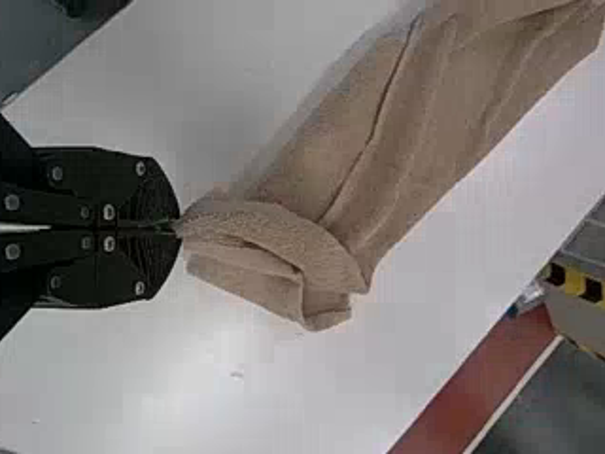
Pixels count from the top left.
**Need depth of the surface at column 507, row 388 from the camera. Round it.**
About 266 cm.

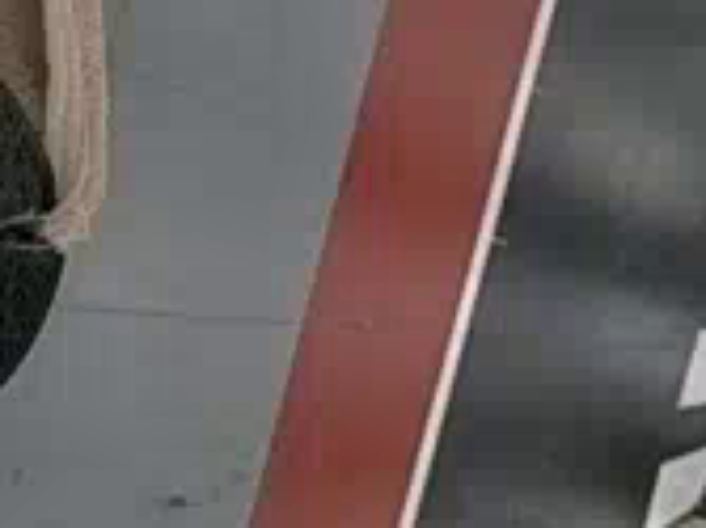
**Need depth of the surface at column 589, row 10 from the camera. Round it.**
About 331 cm.

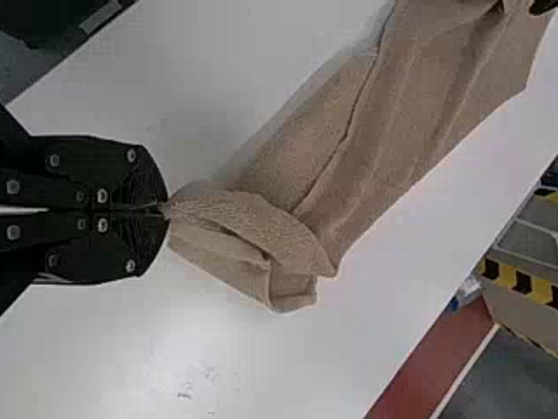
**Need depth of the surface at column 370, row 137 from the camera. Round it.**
About 40 cm.

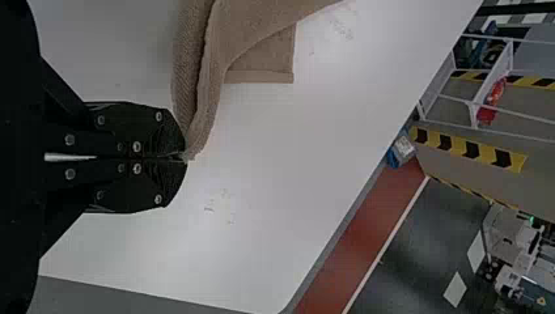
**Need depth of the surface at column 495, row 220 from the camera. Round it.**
About 585 cm.

